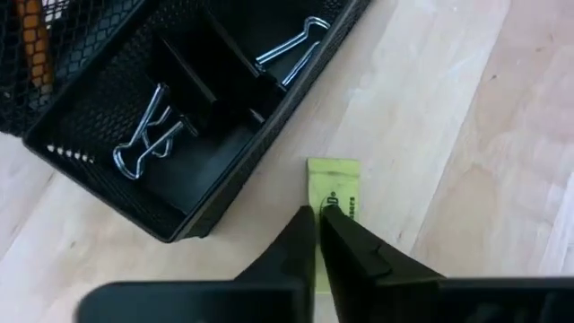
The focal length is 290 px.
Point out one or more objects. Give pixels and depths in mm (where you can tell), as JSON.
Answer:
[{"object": "small yellow-green printed slip", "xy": [334, 183], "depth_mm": 97}, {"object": "orange pencil", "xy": [31, 37]}]

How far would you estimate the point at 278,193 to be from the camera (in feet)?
0.353

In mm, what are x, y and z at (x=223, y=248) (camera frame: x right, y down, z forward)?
(-24, 30, 104)

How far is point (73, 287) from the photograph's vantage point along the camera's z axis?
10.0 cm

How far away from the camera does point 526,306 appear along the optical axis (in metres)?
0.035

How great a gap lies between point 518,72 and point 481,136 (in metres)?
0.034

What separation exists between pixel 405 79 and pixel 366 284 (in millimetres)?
88

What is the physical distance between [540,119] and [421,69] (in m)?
0.053

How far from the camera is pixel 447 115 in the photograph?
116 millimetres

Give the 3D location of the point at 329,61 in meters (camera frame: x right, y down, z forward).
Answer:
(0.016, -0.041, 0.115)

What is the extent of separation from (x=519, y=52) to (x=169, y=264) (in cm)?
16.4

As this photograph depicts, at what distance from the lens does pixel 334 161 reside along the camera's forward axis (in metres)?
0.104

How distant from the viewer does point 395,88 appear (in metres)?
0.117

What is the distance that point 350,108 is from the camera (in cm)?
11.4

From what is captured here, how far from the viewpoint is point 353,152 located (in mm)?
111

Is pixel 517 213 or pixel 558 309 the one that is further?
pixel 517 213

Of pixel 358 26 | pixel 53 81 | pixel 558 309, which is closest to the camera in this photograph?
pixel 558 309

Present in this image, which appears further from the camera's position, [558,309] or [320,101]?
[320,101]
